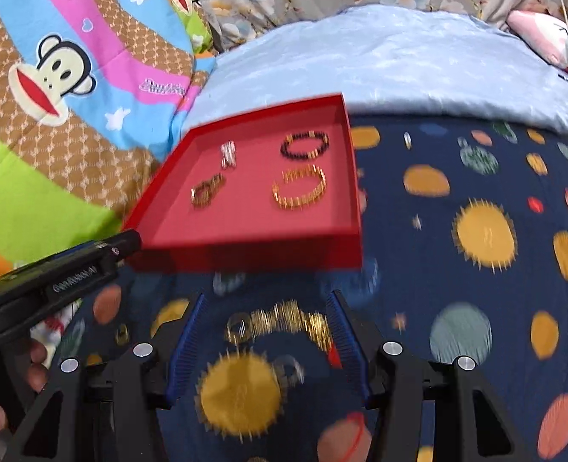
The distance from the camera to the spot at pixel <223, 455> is 12.9 centimetres.
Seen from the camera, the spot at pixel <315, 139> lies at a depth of 33.7 centimetres.
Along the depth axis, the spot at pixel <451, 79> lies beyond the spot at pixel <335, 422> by 18.5 centimetres.
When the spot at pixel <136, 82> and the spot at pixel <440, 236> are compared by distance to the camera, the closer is the spot at pixel <440, 236>.
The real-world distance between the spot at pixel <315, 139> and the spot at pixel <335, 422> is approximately 31.6 centimetres.
